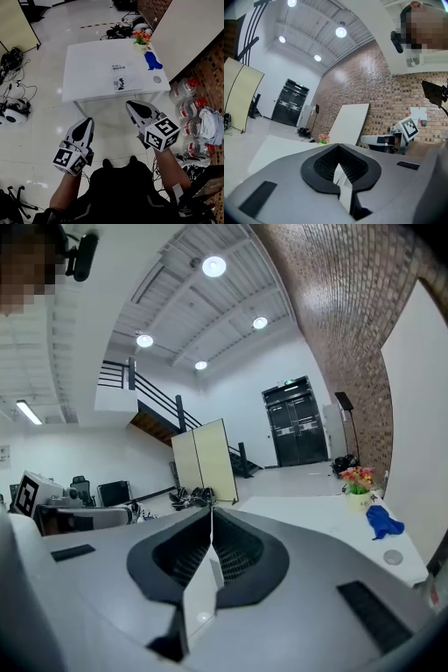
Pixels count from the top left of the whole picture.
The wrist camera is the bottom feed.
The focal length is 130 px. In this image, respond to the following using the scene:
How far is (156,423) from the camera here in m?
3.774

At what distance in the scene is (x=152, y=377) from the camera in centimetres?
450.7

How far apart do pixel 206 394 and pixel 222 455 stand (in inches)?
201.45

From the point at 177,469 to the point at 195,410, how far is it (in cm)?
351.2

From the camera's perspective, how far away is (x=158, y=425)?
388.7 centimetres

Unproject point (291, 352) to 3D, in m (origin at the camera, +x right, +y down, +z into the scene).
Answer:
(2.856, -3.884, 4.408)

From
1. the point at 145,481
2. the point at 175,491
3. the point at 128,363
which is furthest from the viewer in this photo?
the point at 175,491

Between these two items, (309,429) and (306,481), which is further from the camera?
(309,429)

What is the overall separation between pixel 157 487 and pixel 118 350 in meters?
5.463

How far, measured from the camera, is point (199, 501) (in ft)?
8.436

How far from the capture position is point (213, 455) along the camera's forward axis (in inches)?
117.21

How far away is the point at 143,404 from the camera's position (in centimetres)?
325.7

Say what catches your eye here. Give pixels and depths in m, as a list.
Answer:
- table [318, 517]: 0.512 m

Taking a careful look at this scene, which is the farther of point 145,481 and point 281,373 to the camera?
point 281,373

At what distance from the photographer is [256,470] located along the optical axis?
5.452 m

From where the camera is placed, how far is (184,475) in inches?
138.42

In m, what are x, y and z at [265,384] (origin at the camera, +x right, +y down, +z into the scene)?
(1.816, -2.704, 5.243)

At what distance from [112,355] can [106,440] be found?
324.6cm
